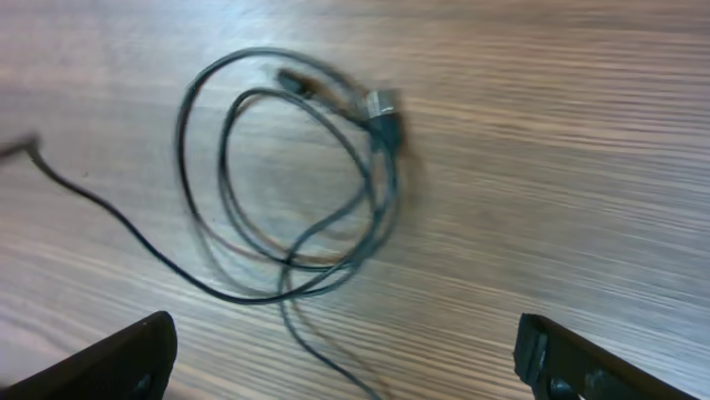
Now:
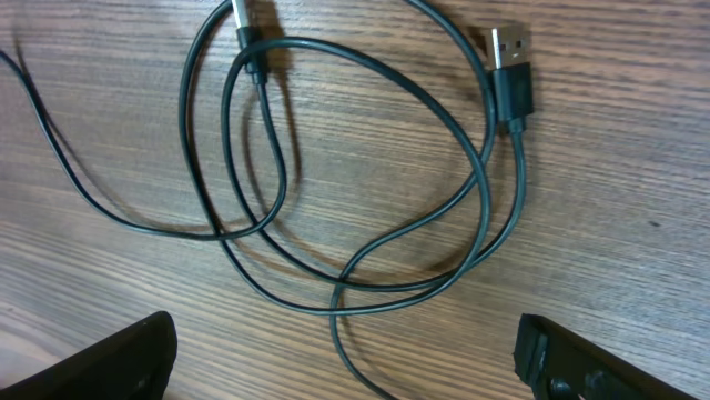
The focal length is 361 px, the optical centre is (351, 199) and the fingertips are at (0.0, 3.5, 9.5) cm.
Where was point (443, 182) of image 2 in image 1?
[347, 187]
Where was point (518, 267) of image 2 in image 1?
[405, 248]
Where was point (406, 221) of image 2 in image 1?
[327, 216]
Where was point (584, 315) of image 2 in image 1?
[453, 283]
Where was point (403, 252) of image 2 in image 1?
[327, 239]
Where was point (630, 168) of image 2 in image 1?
[462, 175]
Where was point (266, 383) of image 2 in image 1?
[233, 359]
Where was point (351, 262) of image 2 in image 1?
[292, 248]
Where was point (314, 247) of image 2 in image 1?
[267, 237]
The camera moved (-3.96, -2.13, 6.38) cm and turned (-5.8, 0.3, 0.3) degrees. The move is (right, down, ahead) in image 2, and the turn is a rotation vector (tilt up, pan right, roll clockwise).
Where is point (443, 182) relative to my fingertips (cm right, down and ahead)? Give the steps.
Same point in image 1: (347, 187)
Lens distortion: small
With the camera's turn undone = (347, 187) rotated by (5.8, -0.3, -0.3) degrees = (345, 150)
Disparity in x = 345 - 443 = -98 px
Pixels from centre = 345 - 351 = -6 px
Depth = (focal length * move right - pixels from centre * move ahead) / disparity = (361 * (-3.96) - (-6) * 6.38) / (-98) = (-1429.56 - (-38.28)) / (-98) = -1391.28 / (-98) = 14.2 cm
Right of the camera = (x - centre x) * depth / focal length = (443 - 351) * 14.2 / 361 = 3.6 cm
Down from the camera = (y - centre y) * depth / focal length = (182 - 199) * 14.2 / 361 = -0.7 cm
From the fingertips = (right, down, depth) - fingertips = (3.6, -0.7, 14.2) - (0.0, 3.5, 9.5) = (3.6, -4.2, 4.7) cm
Between the fingers? no
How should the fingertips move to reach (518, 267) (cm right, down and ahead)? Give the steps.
Same point in image 1: (405, 248)
Lens distortion: small
With the camera's turn undone = (405, 248) rotated by (5.8, -0.3, -0.3) degrees = (403, 211)
Disparity in x = 403 - 518 = -115 px
Pixels from centre = 403 - 351 = 52 px
Depth = (focal length * move right - pixels from centre * move ahead) / disparity = (361 * (-3.96) - 52 * 6.38) / (-115) = (-1429.56 - 331.76) / (-115) = -1761.32 / (-115) = 15.3 cm
Right of the camera = (x - centre x) * depth / focal length = (518 - 351) * 15.3 / 361 = 7.1 cm
Down from the camera = (y - centre y) * depth / focal length = (267 - 199) * 15.3 / 361 = 2.9 cm
From the fingertips = (right, down, depth) - fingertips = (7.1, 2.9, 15.3) - (0.0, 3.5, 9.5) = (7.1, -0.6, 5.8) cm
Between the fingers? no
